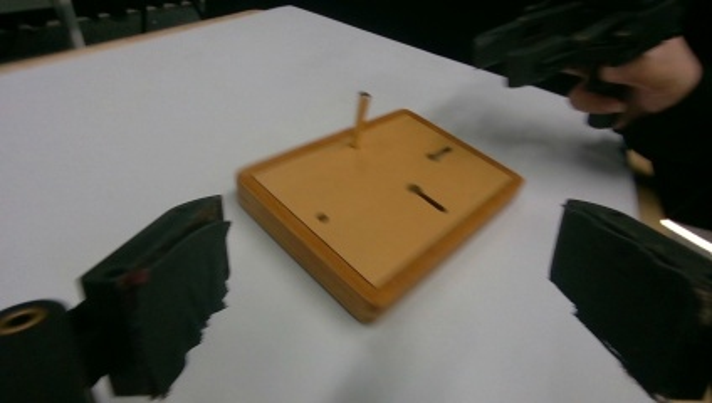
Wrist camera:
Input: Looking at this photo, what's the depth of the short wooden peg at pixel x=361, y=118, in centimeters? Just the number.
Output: 25.4
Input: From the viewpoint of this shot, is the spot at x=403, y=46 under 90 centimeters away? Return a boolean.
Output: True
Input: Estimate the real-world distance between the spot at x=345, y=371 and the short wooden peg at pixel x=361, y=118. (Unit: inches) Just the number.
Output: 6.4
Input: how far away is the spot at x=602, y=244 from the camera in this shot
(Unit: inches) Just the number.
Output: 3.0
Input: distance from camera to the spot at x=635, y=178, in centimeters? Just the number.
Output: 34.0
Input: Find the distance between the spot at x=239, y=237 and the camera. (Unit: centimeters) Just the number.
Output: 21.0
